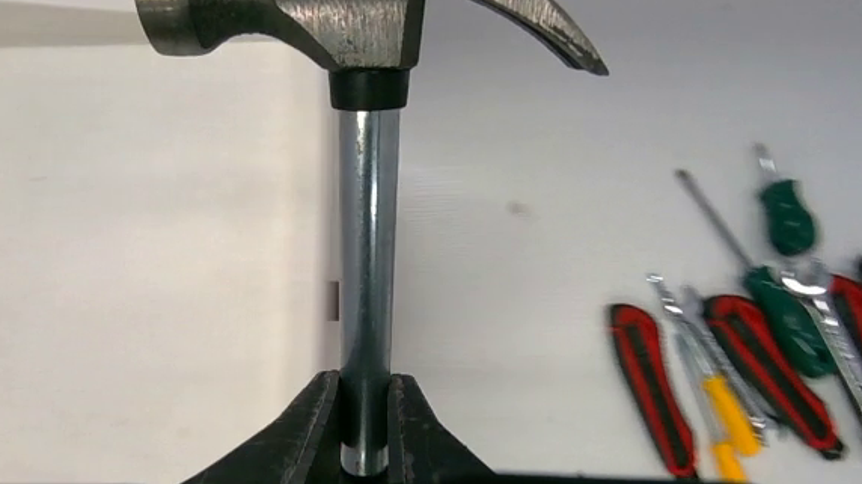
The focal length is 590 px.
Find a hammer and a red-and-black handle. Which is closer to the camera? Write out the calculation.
Hammer: at (341, 3), depth ≈ 9.6 cm
Red-and-black handle: at (737, 323), depth ≈ 46.6 cm
Depths: 9.6 < 46.6
Answer: hammer
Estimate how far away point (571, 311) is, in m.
0.494
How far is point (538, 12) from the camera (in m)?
0.100
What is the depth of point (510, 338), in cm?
49.8
